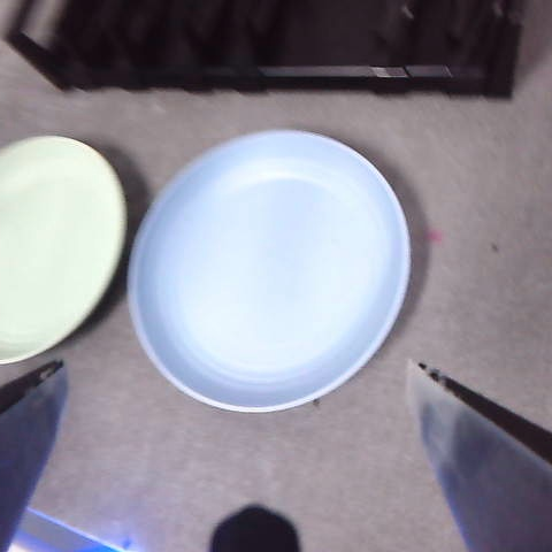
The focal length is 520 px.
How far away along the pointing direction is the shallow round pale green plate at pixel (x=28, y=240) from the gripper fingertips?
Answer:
The shallow round pale green plate at pixel (x=28, y=240) is 12.9 inches ahead.
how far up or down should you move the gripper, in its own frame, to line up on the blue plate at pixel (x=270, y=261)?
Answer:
In the tool frame, the vertical correction needed to align with the blue plate at pixel (x=270, y=261) is 2.2 inches down.
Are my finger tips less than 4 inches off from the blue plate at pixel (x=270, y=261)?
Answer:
no
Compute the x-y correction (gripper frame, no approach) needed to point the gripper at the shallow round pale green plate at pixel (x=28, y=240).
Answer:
In the gripper's frame, pointing the fingers straight at the shallow round pale green plate at pixel (x=28, y=240) calls for a shift of 7.7 inches left and 2.6 inches down.
